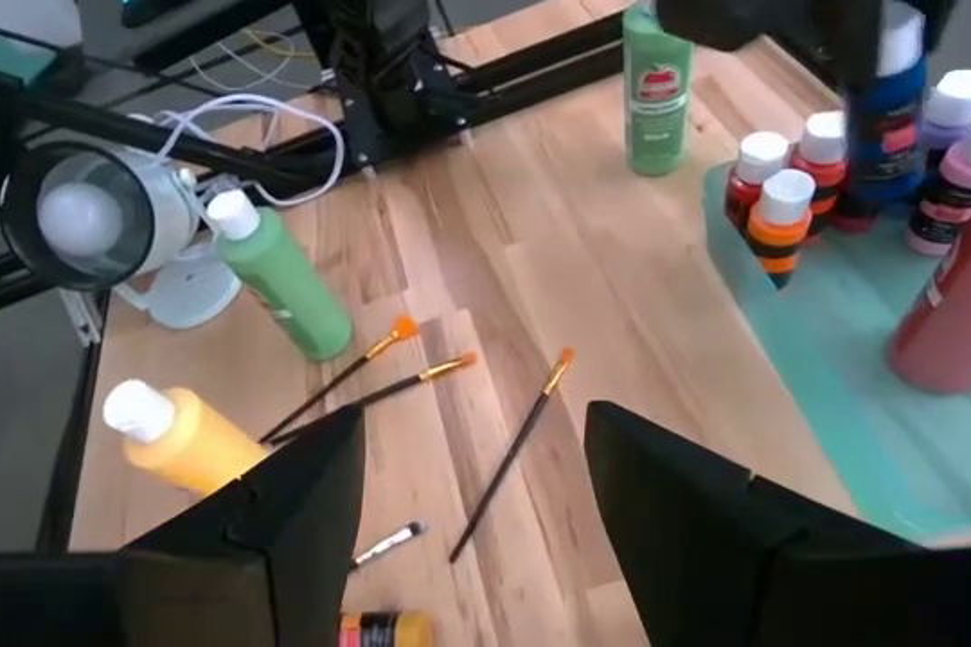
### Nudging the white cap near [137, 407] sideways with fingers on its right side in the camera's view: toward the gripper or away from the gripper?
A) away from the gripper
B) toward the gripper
A) away from the gripper

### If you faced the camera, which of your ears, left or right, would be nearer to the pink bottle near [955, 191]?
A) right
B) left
B) left

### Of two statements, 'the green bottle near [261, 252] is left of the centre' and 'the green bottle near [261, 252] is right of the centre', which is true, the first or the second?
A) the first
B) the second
A) the first

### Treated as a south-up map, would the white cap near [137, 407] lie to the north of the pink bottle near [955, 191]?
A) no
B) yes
B) yes

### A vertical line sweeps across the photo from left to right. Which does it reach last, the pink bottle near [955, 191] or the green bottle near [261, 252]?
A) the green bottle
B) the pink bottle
B) the pink bottle

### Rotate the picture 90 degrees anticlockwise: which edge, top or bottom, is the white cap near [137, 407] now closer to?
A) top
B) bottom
B) bottom

